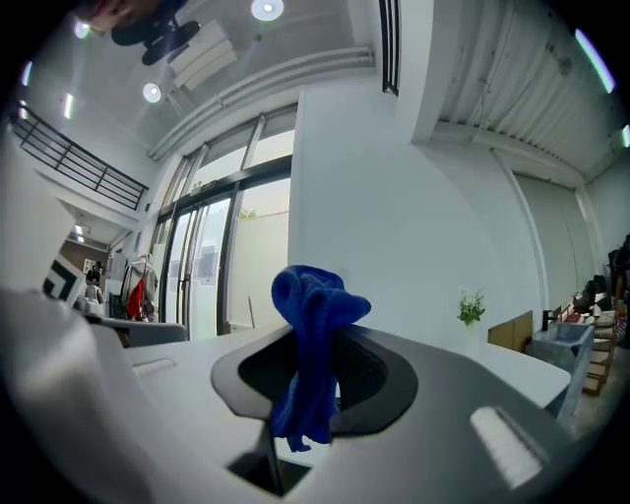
[request] For this image, determine the depth of pixel (186, 227). Report lengths in cm. Digits only.
[reply] 195.7
[request] Please determine how far apart the bunched blue cloth at (313, 347) and pixel (217, 229) are. Report lengths in cm. Digits only.
[reply] 219.1
[request] Is the bunched blue cloth at (313, 347) more distant from the camera than 20 centimeters? (yes/no)
[reply] no
[request] As seen in the photo, which lies farther from the camera: pixel (220, 142) or pixel (381, 154)?
[reply] pixel (220, 142)
[request] distance camera pixel (217, 229)
Report lengths in cm. Digits only.
[reply] 177.1
